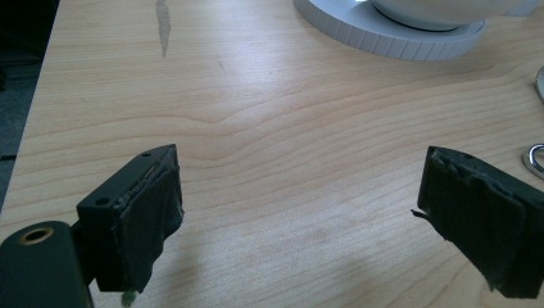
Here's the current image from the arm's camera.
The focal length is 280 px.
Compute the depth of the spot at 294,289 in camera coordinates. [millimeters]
104 mm.

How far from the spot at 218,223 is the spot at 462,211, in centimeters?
8.6 cm.

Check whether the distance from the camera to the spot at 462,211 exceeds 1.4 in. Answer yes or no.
Yes.

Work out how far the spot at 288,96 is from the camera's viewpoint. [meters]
0.170 m.

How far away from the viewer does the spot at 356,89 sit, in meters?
0.181 m.

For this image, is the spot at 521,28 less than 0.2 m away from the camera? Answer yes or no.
No.

